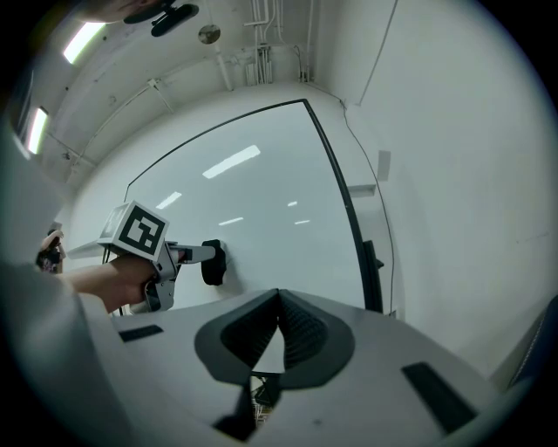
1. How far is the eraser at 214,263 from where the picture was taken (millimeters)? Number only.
282
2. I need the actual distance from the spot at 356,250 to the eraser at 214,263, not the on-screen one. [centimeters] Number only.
32.8
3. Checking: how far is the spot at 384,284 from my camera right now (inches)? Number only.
24.4
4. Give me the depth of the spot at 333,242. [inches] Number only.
11.2
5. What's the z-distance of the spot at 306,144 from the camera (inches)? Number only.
13.9
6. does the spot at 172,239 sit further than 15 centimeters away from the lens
yep
